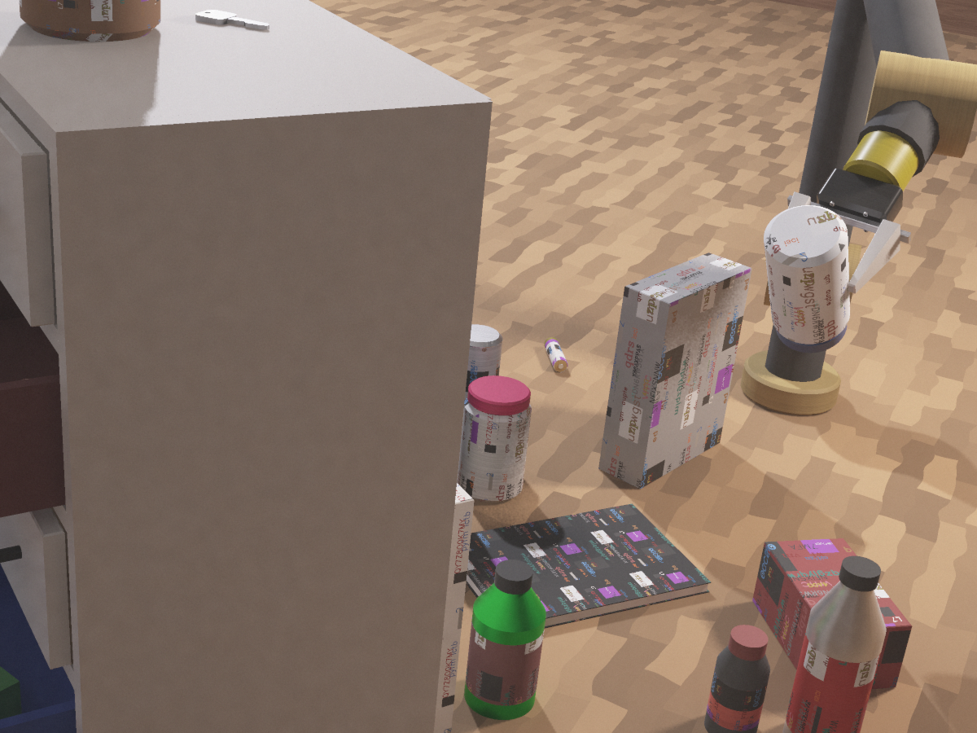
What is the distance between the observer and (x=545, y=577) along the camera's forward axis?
1326 millimetres

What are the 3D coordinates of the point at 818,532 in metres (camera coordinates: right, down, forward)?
(0.344, 0.173, 1.467)

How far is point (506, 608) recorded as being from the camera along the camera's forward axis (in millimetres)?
1120

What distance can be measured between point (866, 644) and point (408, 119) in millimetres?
591

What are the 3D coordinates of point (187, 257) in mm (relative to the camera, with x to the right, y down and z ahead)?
(-154, -56, 719)

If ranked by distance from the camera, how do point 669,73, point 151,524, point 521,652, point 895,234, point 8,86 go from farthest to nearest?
point 669,73, point 895,234, point 521,652, point 151,524, point 8,86

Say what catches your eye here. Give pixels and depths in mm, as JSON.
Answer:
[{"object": "key", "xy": [228, 19], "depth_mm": 883}, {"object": "bottle", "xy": [506, 645], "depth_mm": 1123}]

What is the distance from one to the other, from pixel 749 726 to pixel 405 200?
0.60 metres

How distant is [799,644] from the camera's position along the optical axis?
1.25m

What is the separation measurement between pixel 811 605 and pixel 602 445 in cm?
36.5

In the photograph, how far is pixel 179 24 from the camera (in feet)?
2.86

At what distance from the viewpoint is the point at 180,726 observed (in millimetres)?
848

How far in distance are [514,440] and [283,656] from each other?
590 millimetres

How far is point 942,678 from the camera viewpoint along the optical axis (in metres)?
1.26

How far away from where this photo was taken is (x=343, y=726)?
0.92m

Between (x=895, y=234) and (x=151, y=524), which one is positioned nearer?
(x=151, y=524)

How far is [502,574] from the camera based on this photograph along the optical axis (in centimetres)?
112.0

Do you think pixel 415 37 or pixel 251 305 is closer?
pixel 251 305
